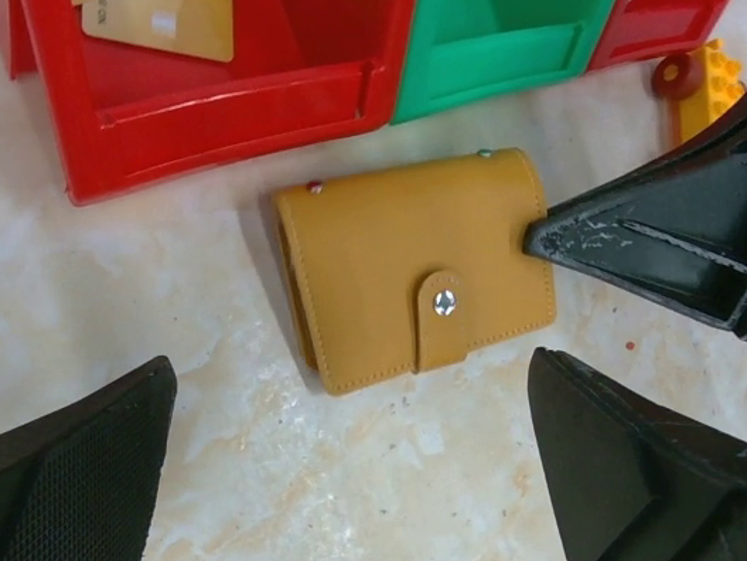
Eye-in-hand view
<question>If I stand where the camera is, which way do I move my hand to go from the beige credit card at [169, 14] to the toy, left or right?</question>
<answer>Right.</answer>
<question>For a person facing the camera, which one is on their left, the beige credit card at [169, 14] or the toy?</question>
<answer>The toy.</answer>
